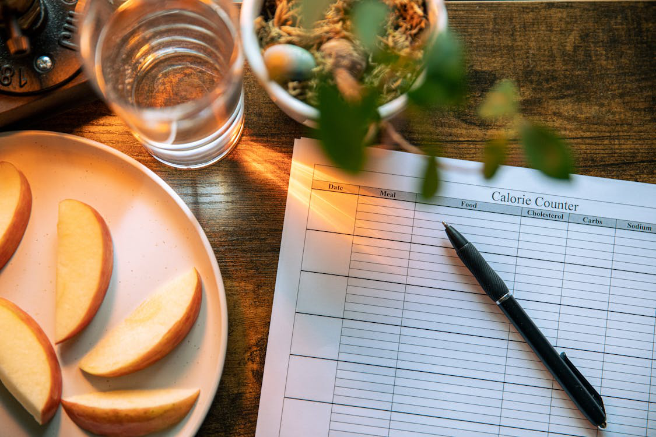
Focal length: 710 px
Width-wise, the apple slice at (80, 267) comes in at 29 mm.
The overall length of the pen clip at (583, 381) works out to 41 mm.
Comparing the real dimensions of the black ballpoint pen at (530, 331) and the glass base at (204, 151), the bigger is the black ballpoint pen.
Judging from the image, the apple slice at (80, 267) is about 70 mm long.
